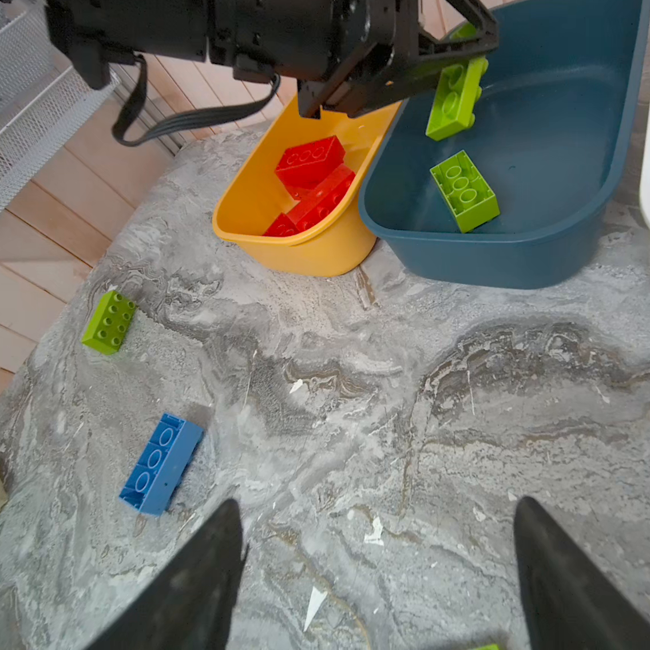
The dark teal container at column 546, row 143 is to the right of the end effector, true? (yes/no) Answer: Yes
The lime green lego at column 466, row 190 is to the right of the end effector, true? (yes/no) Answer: Yes
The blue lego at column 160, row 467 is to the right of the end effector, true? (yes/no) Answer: No
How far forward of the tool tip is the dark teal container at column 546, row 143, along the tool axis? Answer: 28.3 cm
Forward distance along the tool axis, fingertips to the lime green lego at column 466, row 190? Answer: 24.3 cm
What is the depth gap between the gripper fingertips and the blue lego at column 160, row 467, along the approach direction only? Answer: 14.6 cm
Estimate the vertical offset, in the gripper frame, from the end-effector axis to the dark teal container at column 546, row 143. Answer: 5.5 cm up
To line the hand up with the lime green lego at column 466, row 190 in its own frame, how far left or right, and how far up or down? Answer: 6.4 cm right, 2.7 cm up
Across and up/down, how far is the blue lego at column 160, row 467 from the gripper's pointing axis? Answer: 17.0 cm left, 15.0 cm down
